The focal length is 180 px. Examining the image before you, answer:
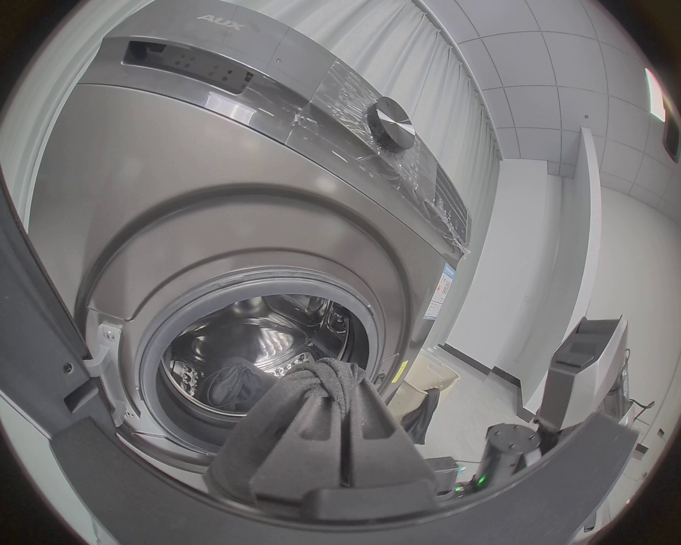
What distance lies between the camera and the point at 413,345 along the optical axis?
0.332m

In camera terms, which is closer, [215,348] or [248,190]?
[248,190]

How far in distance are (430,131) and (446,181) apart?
1.105m

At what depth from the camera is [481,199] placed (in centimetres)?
158.5

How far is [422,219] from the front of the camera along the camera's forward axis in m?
0.226

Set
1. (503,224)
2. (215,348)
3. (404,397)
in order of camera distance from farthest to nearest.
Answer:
(503,224), (404,397), (215,348)

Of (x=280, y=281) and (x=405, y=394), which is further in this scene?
(x=405, y=394)

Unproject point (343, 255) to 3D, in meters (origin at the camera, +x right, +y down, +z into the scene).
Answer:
(0.003, -0.017, 0.191)

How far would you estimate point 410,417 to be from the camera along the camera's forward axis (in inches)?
19.01

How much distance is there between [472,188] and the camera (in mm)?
1407

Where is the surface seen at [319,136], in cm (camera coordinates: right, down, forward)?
(-1.7, -10.9, 12.6)

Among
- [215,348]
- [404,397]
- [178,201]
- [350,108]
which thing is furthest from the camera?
[404,397]

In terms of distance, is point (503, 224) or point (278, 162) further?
point (503, 224)

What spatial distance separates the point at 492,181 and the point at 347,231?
262.9 cm

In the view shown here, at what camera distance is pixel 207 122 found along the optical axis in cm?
8.5

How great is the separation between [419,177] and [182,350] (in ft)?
2.045

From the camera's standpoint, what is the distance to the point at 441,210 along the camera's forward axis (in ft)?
0.773

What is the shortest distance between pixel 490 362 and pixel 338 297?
99.66 inches

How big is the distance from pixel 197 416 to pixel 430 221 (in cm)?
45.9

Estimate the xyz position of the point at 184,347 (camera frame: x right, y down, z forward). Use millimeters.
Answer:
(-407, 199, 370)

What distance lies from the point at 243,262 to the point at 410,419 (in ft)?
2.208

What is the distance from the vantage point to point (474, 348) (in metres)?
1.828

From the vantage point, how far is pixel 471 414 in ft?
2.886
